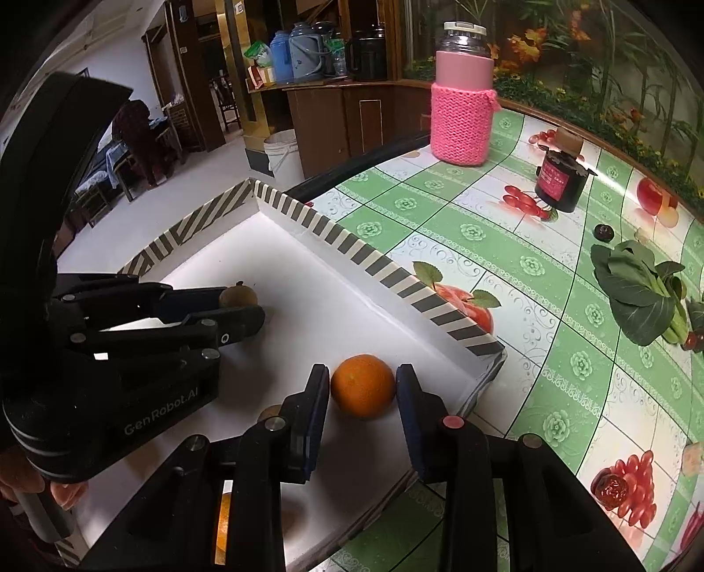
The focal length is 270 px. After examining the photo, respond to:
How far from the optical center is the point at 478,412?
4.97 inches

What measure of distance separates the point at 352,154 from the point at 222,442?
143.3 cm

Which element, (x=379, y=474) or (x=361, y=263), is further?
(x=361, y=263)

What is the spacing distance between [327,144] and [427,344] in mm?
1441

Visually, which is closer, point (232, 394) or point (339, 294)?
point (232, 394)

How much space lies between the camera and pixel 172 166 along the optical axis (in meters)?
2.56

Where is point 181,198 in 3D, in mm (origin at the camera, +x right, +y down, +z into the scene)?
(-1611, -947, 1939)

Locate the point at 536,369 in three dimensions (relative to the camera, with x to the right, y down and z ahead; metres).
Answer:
(0.107, 0.040, 0.135)

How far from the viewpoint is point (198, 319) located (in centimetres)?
10.9

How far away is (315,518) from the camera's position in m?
0.10

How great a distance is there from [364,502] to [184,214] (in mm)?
2302

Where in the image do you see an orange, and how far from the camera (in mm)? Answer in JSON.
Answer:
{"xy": [363, 386], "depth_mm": 109}

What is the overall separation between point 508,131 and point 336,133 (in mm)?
1086

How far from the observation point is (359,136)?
1169 millimetres

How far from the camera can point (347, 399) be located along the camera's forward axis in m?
0.11

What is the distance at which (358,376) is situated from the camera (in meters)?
0.11

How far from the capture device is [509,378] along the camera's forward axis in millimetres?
135

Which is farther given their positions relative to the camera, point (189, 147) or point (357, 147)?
point (189, 147)
